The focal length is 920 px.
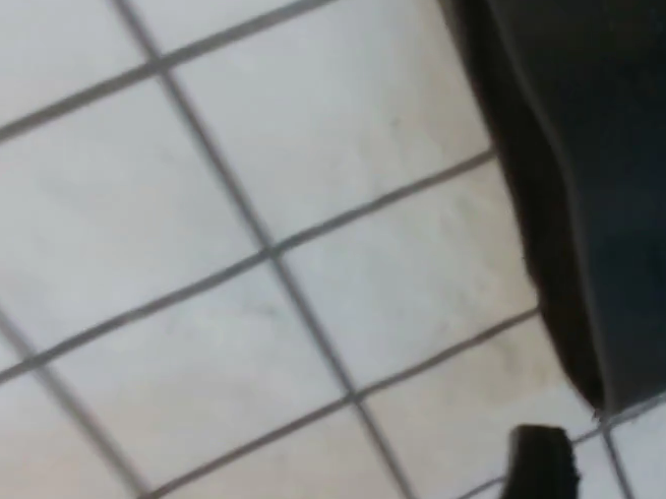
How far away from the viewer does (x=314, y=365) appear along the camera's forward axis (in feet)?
0.61

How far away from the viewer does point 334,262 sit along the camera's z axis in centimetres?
17.7

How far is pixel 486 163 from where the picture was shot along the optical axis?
0.565 feet

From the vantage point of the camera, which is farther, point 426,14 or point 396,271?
point 396,271

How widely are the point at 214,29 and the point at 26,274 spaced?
5.4 centimetres

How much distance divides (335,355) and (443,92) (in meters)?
0.06

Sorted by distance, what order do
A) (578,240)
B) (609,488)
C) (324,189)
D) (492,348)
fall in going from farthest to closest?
(492,348), (324,189), (578,240), (609,488)

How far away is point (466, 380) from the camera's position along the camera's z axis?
19.6cm

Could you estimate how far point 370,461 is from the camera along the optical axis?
0.661 ft

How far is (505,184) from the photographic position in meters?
0.17

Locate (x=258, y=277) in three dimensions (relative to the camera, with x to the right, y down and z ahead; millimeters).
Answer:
(-14, 5, 175)

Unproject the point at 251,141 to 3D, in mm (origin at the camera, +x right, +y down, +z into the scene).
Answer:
(-14, -19, 162)

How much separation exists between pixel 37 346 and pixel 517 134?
9.5 centimetres

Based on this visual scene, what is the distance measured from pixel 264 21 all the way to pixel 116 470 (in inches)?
3.75

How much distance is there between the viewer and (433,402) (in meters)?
0.20

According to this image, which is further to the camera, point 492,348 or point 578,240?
point 492,348

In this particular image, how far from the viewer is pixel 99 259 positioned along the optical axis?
6.60 inches

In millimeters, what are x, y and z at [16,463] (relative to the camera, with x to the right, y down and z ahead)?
(-60, 41, 185)

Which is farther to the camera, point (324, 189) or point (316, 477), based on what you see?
point (316, 477)

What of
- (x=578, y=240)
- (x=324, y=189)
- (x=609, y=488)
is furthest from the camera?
(x=324, y=189)

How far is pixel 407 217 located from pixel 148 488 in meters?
0.08

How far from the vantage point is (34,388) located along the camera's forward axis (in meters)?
0.18

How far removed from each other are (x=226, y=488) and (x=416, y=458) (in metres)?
0.04
